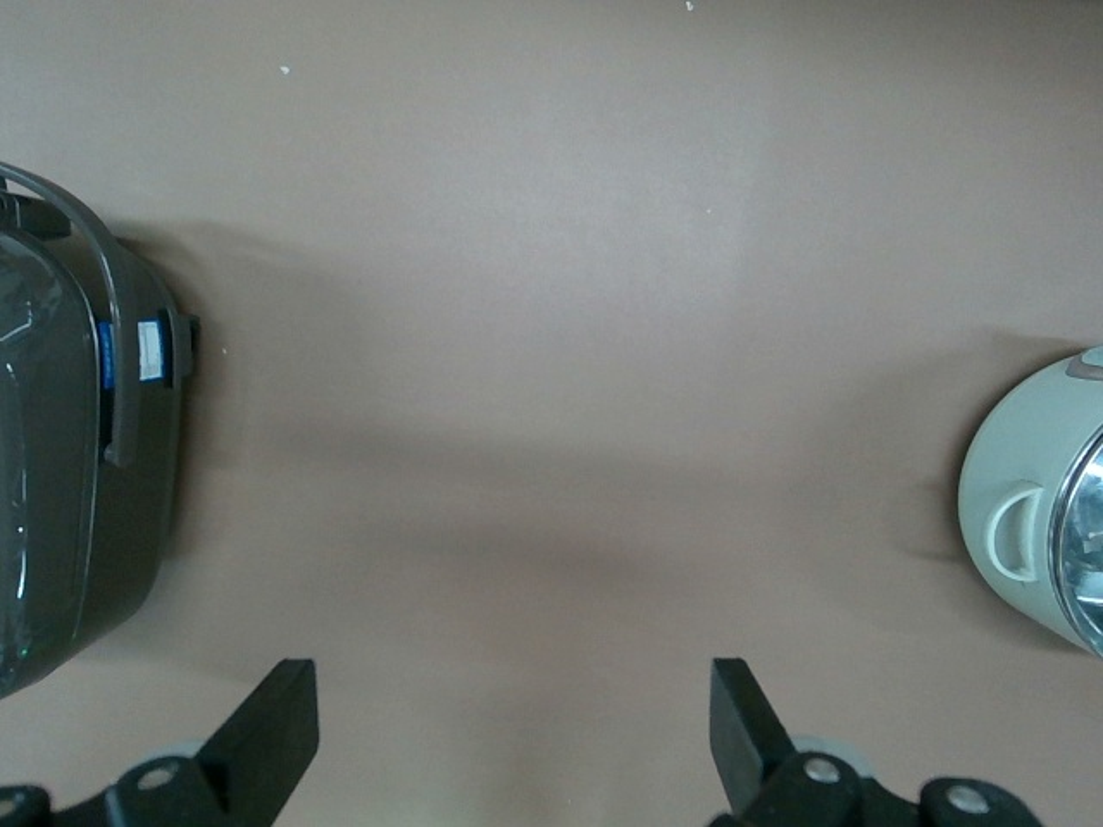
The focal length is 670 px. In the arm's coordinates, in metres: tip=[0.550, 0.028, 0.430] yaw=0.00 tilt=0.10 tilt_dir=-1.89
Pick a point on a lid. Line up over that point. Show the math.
Lid: pixel (47, 340)
Going straight down, the gripper lands at: (561, 399)
Offset right in the picture: about -0.331 m
Offset up in the picture: about 0.068 m
Picture right, in the arm's axes = (cos(yaw), sin(yaw)) = (cos(0.00), sin(0.00)) = (1.000, 0.000)
Picture up, in the arm's axes = (-sin(yaw), cos(yaw)) = (0.000, 1.000)
Move = offset right * picture right + offset up * picture up = -0.331 * (1.000, 0.000) + 0.068 * (0.000, 1.000) = (-0.331, 0.068) m
New position = tip + move = (0.550, 0.028) + (-0.331, 0.068) = (0.219, 0.096) m
Distance to move = sqrt((-0.331)^2 + 0.068^2) = 0.338 m
Lined up already (within 0.02 m)? 0.338 >= 0.02, so no
